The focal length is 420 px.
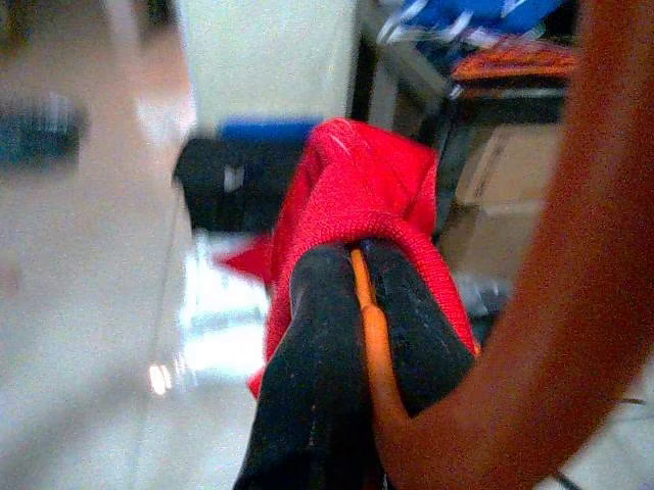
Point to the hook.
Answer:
(572, 256)

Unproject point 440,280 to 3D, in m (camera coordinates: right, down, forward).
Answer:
(0.029, 0.010, 0.102)

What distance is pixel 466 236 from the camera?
0.935 meters

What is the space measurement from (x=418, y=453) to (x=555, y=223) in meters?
0.038

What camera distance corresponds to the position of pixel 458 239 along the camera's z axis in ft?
3.117

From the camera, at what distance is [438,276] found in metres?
0.102

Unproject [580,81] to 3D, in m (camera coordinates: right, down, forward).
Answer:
(0.032, -0.020, 0.051)

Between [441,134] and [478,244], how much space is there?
30.8cm

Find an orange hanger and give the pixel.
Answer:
(373, 338)

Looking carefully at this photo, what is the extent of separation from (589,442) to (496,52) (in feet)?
3.009

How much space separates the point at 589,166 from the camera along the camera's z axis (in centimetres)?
4.9

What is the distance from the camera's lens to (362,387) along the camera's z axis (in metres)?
0.057

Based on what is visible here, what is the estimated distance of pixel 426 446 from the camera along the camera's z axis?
60mm

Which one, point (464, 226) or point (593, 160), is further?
point (464, 226)

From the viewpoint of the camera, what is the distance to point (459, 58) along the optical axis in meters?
0.812

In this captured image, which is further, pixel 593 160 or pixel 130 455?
pixel 130 455

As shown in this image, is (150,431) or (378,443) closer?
(378,443)

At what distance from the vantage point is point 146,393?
3.047ft

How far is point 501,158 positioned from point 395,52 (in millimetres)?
314
